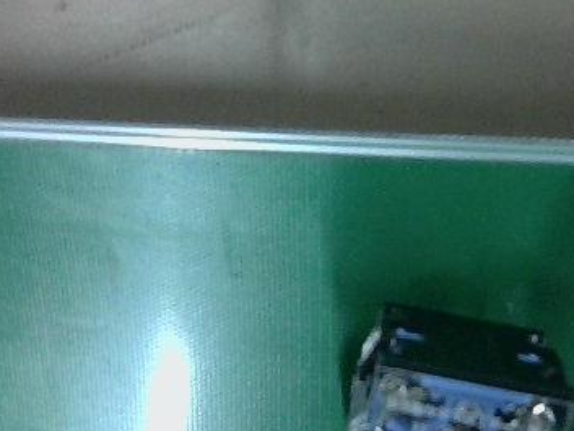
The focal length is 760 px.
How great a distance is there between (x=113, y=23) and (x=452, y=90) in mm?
99

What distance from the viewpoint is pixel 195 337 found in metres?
0.165

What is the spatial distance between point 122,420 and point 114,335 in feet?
0.067

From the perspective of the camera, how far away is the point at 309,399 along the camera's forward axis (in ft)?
0.540

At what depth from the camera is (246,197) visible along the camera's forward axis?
0.156 metres

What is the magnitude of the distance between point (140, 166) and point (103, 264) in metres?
0.023

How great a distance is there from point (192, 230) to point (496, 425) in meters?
0.073

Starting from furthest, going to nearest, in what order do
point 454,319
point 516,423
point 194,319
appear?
1. point 194,319
2. point 454,319
3. point 516,423

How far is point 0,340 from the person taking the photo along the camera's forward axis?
0.569 ft

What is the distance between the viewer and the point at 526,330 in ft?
0.467

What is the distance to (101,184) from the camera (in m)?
0.160

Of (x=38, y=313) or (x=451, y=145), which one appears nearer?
(x=451, y=145)

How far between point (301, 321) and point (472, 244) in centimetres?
3.9

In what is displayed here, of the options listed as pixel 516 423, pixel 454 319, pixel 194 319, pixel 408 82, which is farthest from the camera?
pixel 408 82

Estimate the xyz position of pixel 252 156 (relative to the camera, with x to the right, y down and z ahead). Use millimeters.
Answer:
(-7, -12, 153)

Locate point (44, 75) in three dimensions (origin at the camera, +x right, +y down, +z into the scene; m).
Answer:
(-0.071, -0.041, 0.232)

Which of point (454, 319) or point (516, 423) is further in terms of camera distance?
point (454, 319)

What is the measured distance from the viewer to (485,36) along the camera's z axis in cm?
20.3

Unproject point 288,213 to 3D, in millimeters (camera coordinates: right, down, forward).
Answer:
(0, 0, 155)

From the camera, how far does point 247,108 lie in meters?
0.222

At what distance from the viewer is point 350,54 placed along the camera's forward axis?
212 mm

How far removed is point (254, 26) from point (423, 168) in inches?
3.49

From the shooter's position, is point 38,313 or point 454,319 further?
point 38,313
